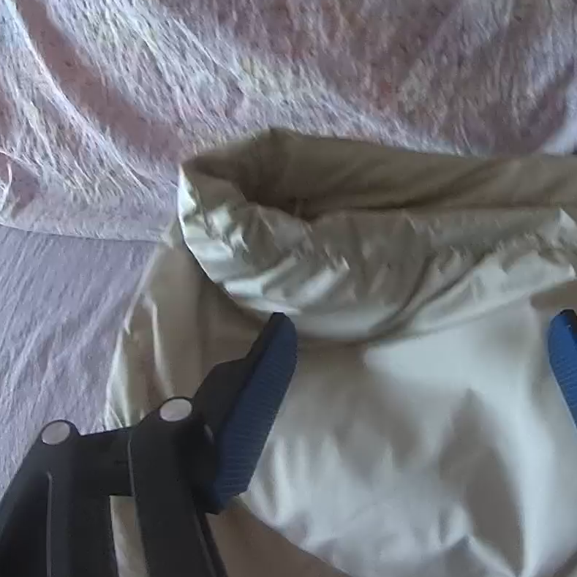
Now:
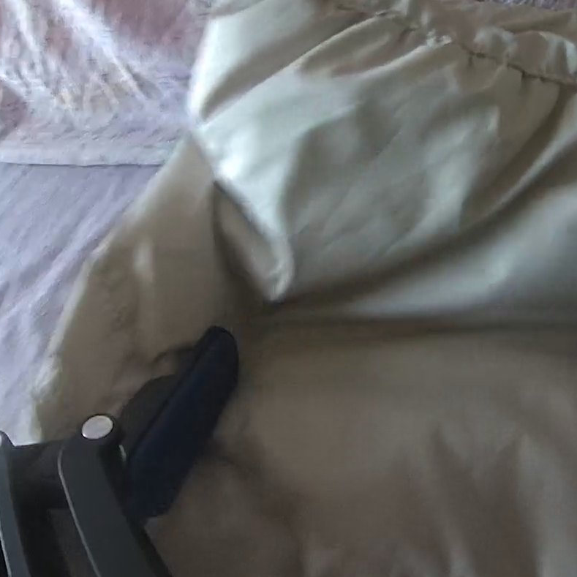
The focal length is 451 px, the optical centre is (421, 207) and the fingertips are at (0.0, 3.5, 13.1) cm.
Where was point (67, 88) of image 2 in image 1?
[79, 175]
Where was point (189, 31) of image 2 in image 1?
[180, 152]
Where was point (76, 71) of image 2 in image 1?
[87, 166]
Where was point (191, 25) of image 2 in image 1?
[181, 149]
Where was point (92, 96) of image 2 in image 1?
[101, 184]
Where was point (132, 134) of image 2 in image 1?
[140, 217]
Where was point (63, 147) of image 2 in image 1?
[82, 223]
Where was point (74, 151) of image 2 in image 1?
[93, 228]
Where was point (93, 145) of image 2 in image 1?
[109, 224]
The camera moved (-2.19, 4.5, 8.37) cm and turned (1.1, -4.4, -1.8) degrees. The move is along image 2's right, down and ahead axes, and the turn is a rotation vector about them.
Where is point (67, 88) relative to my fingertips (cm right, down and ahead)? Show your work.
Same point in image 1: (79, 175)
Lens distortion: too large to triangulate
Depth ~ 19.8 cm
Right of the camera ~ -20.9 cm
Down from the camera ~ -7.1 cm
From the fingertips = (right, down, depth) - fingertips = (-20.9, -7.1, 19.8) - (0.0, 3.5, 13.1) = (-20.9, -10.6, 6.7) cm
If I closed now, would that point be between the fingertips? no
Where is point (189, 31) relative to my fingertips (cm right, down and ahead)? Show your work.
Same point in image 1: (180, 152)
Lens distortion: too large to triangulate
Depth ~ 16.7 cm
Right of the camera ~ -10.2 cm
Down from the camera ~ -7.7 cm
From the fingertips = (right, down, depth) - fingertips = (-10.2, -7.7, 16.7) - (0.0, 3.5, 13.1) = (-10.2, -11.2, 3.6) cm
If I closed now, would that point be between the fingertips? no
